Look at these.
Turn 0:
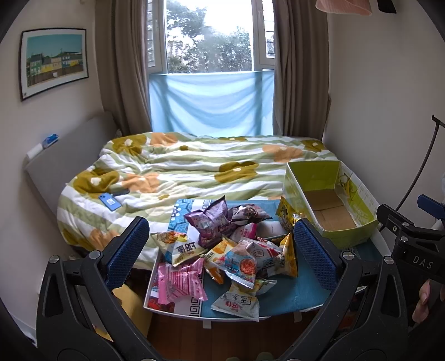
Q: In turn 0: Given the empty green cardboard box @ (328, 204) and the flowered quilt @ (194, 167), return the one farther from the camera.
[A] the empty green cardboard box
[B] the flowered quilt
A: B
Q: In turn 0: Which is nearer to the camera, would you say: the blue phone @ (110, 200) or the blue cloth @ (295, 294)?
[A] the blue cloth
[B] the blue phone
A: A
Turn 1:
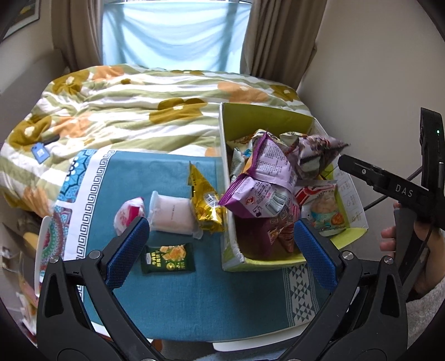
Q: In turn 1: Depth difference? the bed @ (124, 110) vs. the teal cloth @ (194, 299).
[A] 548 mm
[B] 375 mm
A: A
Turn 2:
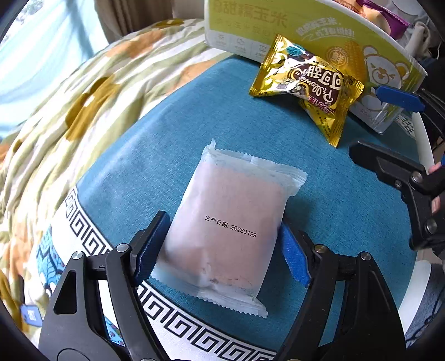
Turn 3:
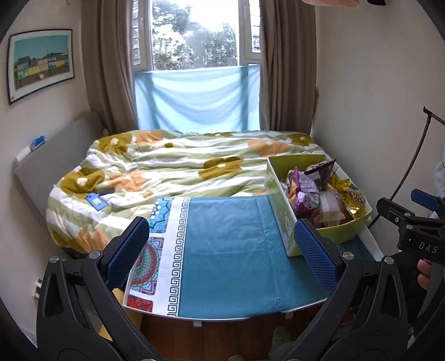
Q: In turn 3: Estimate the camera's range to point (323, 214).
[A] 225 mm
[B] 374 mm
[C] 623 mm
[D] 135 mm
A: B
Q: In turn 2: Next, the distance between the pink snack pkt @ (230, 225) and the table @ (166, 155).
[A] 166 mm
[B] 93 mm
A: B
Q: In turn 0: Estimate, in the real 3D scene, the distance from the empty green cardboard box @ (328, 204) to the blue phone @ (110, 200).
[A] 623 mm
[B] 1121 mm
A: B
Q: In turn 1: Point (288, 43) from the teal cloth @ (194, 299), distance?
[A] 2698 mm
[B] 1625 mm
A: B
